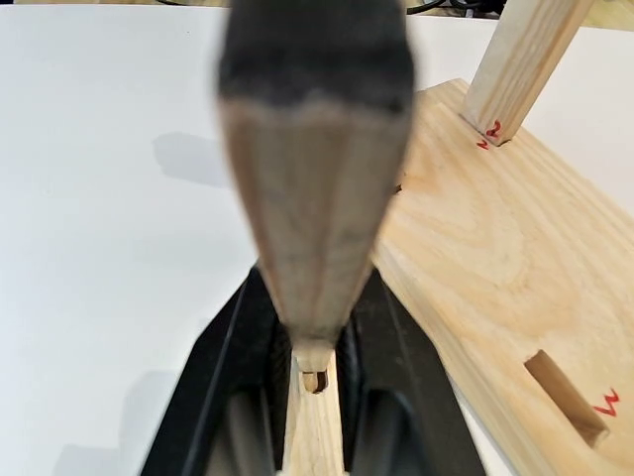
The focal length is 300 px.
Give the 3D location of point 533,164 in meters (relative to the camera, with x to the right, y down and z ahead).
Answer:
(0.135, -0.050, 0.186)

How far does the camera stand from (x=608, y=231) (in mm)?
160

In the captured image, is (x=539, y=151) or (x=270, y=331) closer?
(x=270, y=331)

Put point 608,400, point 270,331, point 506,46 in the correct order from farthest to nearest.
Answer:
point 506,46 → point 608,400 → point 270,331

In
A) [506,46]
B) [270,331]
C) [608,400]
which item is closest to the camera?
[270,331]

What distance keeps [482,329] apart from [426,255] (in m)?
0.041

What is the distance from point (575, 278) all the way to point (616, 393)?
2.02 inches

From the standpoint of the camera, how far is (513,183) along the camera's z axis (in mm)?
178

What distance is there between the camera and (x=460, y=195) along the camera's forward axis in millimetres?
173

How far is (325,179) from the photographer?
36 mm

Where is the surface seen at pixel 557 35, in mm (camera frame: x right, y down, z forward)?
(122, -106, 149)

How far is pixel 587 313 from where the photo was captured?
0.137 metres

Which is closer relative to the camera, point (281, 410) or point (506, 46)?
point (281, 410)

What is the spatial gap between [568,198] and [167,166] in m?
0.255

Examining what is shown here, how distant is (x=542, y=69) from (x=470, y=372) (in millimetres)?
164

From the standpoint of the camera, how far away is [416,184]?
17.7 cm

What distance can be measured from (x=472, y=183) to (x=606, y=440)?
0.130 m

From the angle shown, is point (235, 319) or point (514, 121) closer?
point (235, 319)

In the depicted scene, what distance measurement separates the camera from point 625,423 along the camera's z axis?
114 mm

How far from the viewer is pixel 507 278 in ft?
0.478

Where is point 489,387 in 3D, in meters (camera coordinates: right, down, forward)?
(0.071, 0.058, 0.123)

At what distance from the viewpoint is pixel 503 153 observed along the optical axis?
190 mm

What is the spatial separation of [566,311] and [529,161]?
3.87 inches
